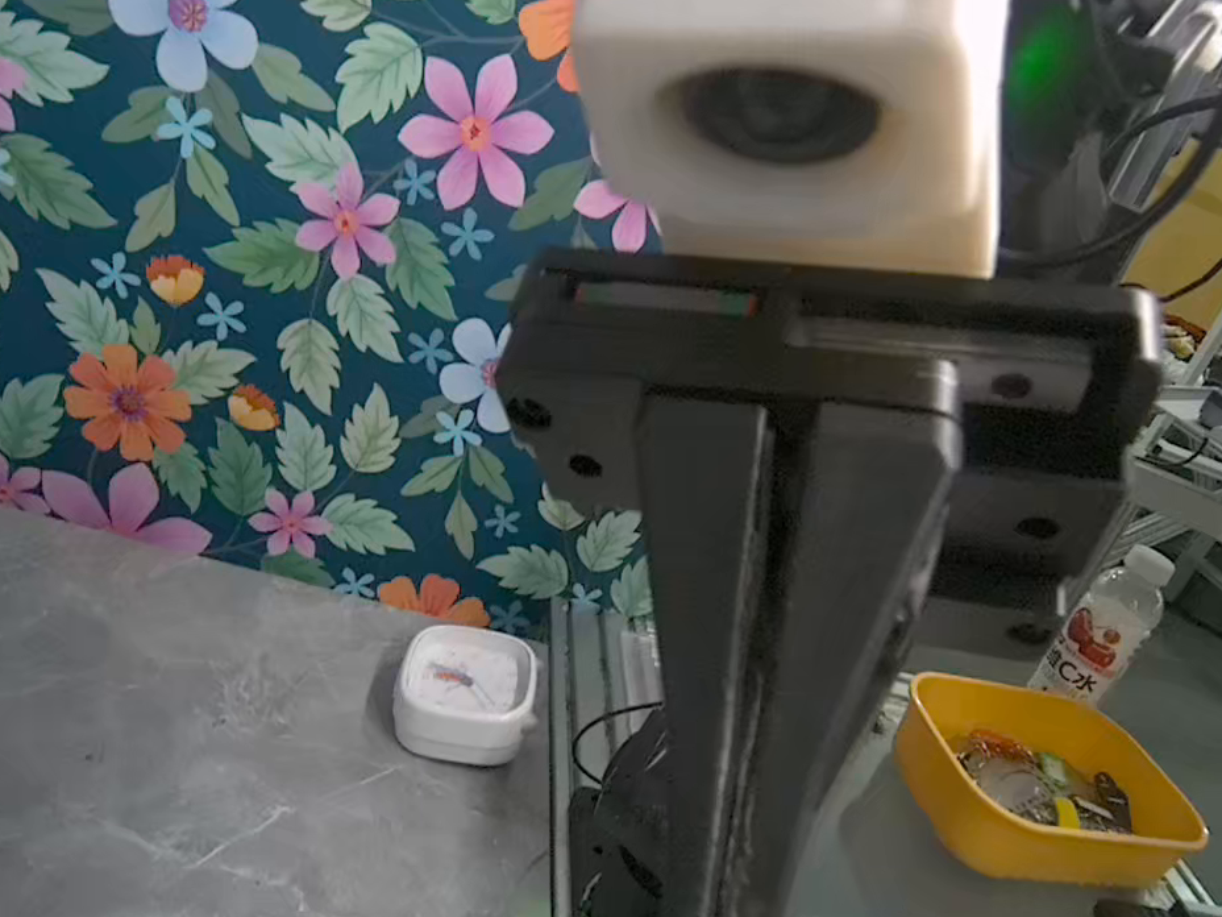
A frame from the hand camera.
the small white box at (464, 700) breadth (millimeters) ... 92
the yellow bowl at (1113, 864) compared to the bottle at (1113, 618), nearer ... yellow bowl
